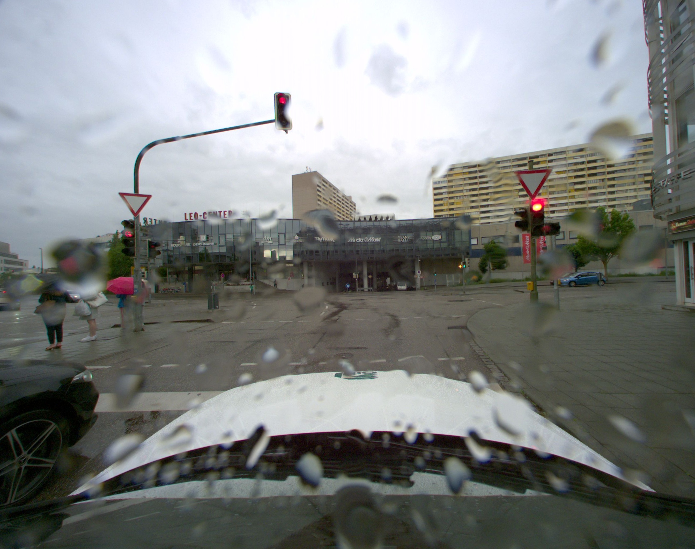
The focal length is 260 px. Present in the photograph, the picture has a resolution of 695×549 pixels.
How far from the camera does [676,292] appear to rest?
361 inches

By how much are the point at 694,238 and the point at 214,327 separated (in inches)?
626

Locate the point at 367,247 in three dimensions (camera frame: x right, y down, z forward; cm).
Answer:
(278, -457, 4723)

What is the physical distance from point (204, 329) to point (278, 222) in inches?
1473

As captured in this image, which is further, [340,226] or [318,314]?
[340,226]

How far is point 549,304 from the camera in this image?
11.6 metres

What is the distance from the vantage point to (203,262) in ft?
140

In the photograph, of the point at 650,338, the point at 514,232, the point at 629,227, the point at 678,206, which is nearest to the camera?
the point at 650,338

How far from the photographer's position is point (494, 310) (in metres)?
10.5

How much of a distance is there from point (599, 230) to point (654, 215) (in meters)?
30.1

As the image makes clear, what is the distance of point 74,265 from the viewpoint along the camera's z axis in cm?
7098

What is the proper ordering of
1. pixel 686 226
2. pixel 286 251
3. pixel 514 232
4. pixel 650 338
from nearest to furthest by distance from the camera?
pixel 650 338, pixel 686 226, pixel 286 251, pixel 514 232

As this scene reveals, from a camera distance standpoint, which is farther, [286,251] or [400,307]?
[286,251]

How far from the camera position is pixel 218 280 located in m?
46.2

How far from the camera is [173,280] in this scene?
47.8 m

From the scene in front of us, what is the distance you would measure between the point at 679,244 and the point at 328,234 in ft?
135

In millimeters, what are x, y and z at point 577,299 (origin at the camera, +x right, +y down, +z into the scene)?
(11641, 1366, 13431)

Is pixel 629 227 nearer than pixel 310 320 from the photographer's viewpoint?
No

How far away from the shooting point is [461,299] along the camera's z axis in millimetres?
16713

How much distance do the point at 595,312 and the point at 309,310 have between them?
11.3 metres

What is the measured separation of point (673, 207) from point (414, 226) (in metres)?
38.7

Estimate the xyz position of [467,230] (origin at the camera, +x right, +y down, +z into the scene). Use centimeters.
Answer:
(2016, -729, 4566)

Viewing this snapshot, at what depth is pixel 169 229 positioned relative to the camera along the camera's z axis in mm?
8430
